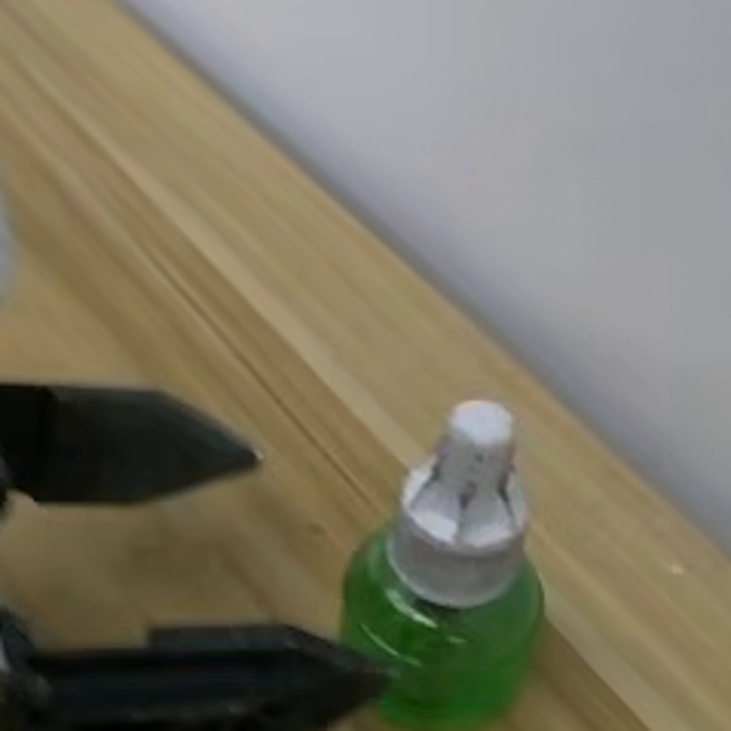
What is the distance between the camera and the bottle?
approx. 24.3 centimeters
Is the bottle's width bigger than 2 centimeters? Yes or no?
yes
wondering how long the bottle is
approx. 5.7 centimeters
